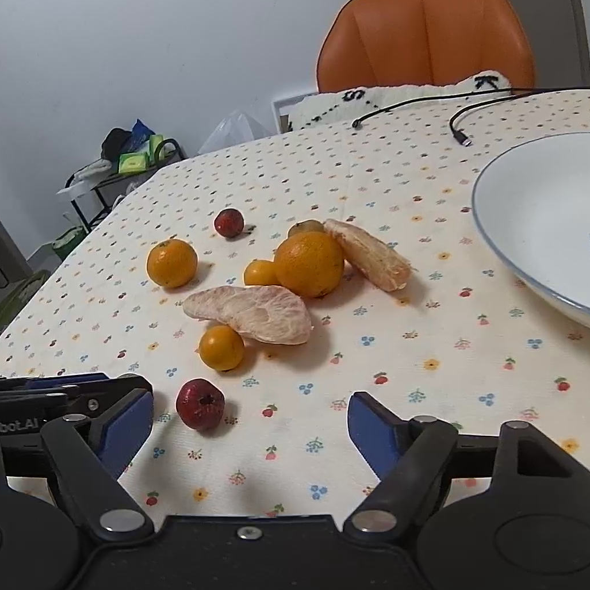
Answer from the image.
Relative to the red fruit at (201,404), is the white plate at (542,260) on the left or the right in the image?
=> right
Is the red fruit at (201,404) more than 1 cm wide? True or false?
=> True.
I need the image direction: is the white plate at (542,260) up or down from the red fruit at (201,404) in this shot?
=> up
